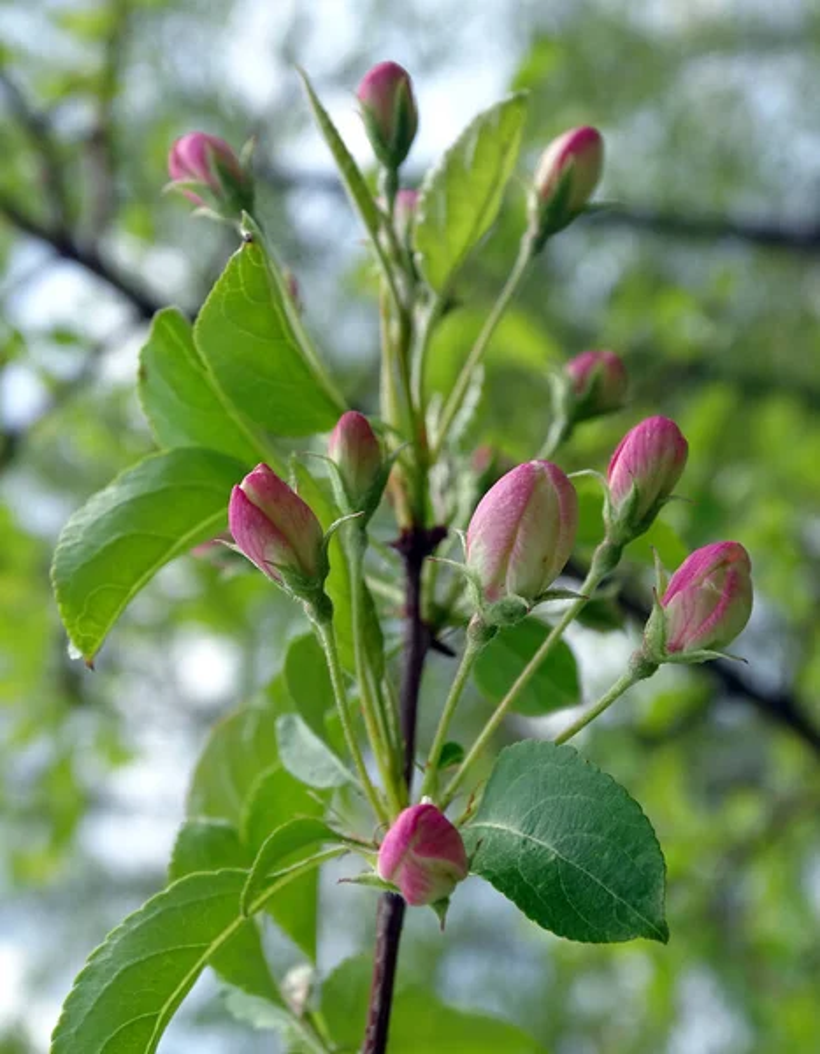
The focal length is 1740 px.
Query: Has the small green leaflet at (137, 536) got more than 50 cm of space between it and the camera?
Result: no
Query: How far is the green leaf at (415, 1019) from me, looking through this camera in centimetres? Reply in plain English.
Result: Seen from the camera, the green leaf at (415, 1019) lies at a depth of 25.1 cm.
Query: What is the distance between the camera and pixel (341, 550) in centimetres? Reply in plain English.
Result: From the viewpoint of this photo, pixel (341, 550) is 20.5 cm away.
